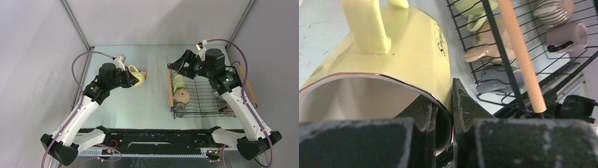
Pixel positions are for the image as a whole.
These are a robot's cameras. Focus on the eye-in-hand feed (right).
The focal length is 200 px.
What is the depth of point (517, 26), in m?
0.290
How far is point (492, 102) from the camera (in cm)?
50.1
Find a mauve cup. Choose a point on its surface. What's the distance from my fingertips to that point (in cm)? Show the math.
Where the fingertips would meet: pixel (448, 82), depth: about 14.9 cm
Mauve cup: pixel (568, 36), depth: about 56.6 cm
Forward = object depth - fingertip depth = 56.6 - 14.9 = 41.7 cm
Right of the fingertips: about 33.9 cm
Down from the fingertips: about -7.9 cm
Distance = sqrt(forward^2 + right^2 + down^2) = sqrt(41.7^2 + 33.9^2 + (-7.9)^2) = 54.3 cm
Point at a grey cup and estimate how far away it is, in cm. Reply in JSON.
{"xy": [496, 80], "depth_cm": 41.8}
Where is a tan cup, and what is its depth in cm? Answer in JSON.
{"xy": [484, 46], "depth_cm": 40.7}
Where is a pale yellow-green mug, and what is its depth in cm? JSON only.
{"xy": [405, 48], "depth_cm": 10.3}
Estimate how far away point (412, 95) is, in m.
0.141
